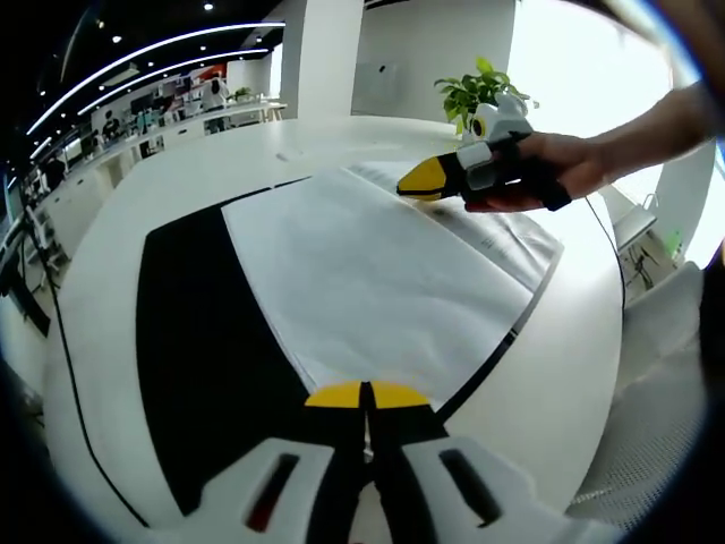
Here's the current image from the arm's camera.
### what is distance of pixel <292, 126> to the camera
674mm or so.

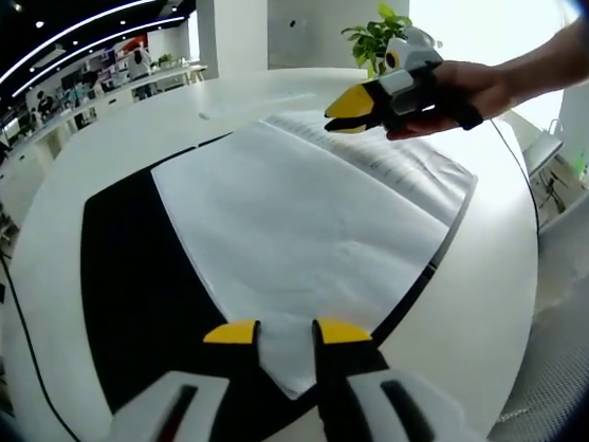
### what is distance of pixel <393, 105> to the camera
189mm or so.

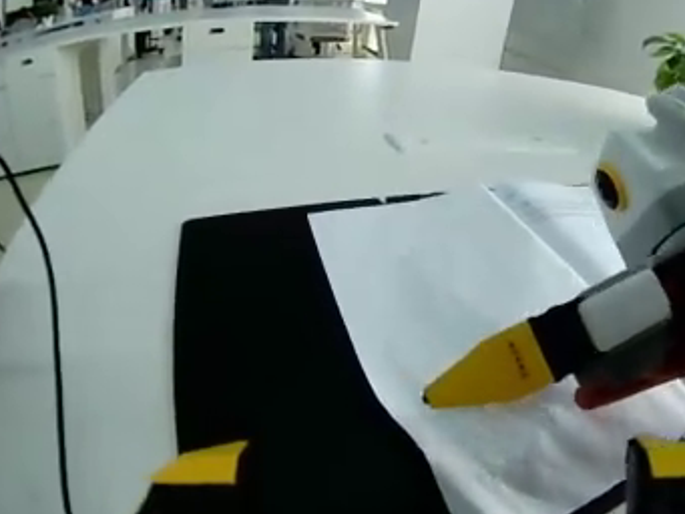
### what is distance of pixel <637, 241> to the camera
165mm or so.

